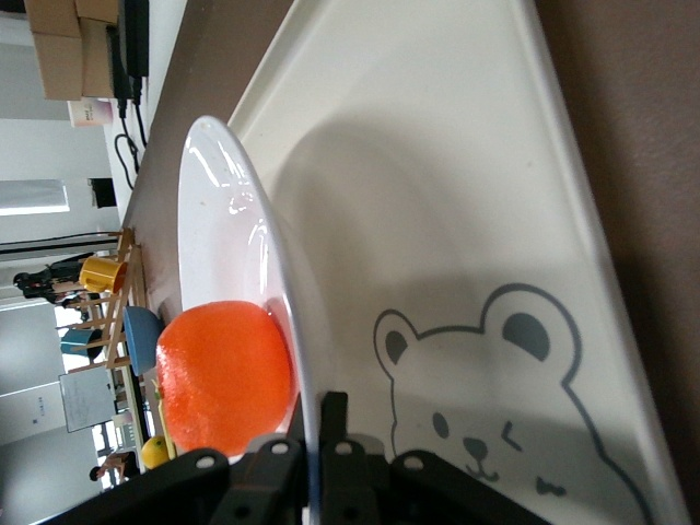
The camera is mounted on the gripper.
Q: What's the straight distance from the plate at (x=235, y=208) over to the orange at (x=224, y=377)?
A: The estimated distance from the orange at (x=224, y=377) to the plate at (x=235, y=208) is 3.7 inches.
Q: Which is farther out, the point at (x=228, y=378) or the plate at (x=235, y=208)?
A: Given the point at (x=228, y=378) and the plate at (x=235, y=208), the farther one from the lens is the plate at (x=235, y=208).
Q: Estimate the distance between the camera and the orange at (x=224, y=377).
A: The scene depth at the orange at (x=224, y=377) is 6.6 inches.
Q: distance from the point at (x=228, y=378) to the point at (x=404, y=259)?
A: The vector from the point at (x=228, y=378) to the point at (x=404, y=259) has a length of 3.4 inches.
Q: Need the camera-distance difference: the point at (x=199, y=116) minus the point at (x=404, y=259).
A: The depth gap between the point at (x=404, y=259) and the farther point at (x=199, y=116) is 8.7 inches.
Q: Determine whether the point at (x=561, y=181) is positioned at a distance of less than 3 inches from the camera.
A: No
Q: What depth would a depth sensor at the camera report for the point at (x=166, y=470)?
A: Measured from the camera, the point at (x=166, y=470) is 4.2 inches away.
